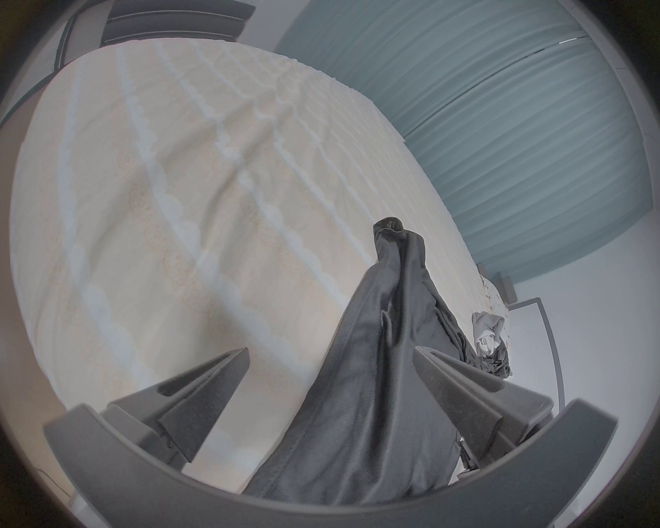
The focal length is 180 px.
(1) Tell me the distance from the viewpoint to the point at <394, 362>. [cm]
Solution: 16.9 centimeters
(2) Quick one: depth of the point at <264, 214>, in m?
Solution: 0.145 meters
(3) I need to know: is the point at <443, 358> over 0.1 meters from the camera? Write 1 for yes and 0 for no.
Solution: 0
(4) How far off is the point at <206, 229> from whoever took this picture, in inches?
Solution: 4.3 inches
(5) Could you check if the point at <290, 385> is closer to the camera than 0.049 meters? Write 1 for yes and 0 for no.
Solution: 0
